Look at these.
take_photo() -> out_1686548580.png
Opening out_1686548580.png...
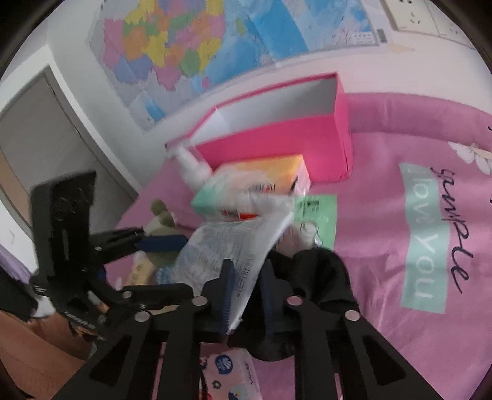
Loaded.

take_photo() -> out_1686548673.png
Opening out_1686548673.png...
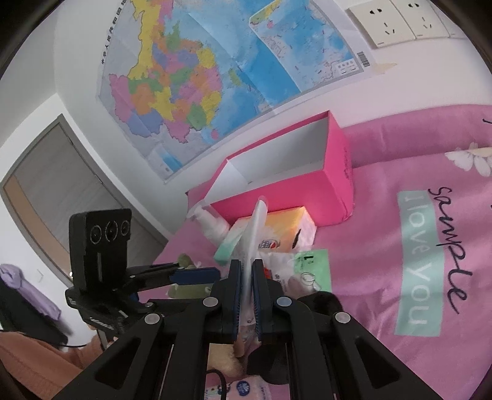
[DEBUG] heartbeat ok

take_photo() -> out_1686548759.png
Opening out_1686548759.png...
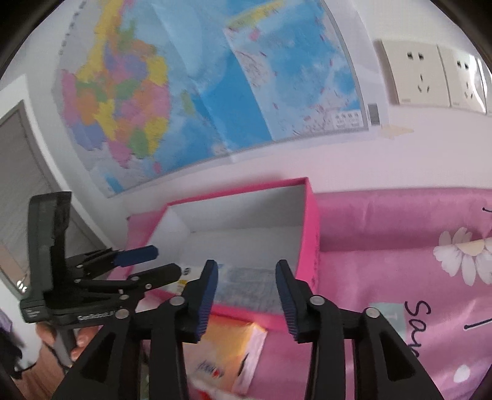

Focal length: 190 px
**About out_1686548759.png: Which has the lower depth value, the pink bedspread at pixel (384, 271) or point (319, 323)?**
Looks like point (319, 323).

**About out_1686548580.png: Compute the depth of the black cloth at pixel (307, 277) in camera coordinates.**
The black cloth at pixel (307, 277) sits about 11.5 cm away.

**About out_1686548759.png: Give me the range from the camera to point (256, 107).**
It's roughly 22.4 cm from the lens.

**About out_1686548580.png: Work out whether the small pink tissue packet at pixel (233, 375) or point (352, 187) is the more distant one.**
Point (352, 187) is more distant.

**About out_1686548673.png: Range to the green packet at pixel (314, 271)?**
Maybe 16.0 cm.

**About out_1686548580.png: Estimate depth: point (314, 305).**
I'd say 7.3 cm.

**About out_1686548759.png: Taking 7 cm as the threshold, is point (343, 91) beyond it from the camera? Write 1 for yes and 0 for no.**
1

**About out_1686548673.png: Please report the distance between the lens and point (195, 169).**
Maybe 67.2 cm.

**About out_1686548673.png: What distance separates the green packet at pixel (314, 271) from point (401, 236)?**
Just about 11.3 cm.

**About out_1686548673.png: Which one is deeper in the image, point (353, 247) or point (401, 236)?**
That would be point (353, 247).

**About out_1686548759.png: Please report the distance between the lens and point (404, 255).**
18.9 cm.

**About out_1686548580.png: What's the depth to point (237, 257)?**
I'd estimate 12.4 cm.

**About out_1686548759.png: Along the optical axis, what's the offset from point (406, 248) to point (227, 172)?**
It's 13.2 cm farther away.

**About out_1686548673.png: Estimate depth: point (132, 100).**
That's 51.6 cm.

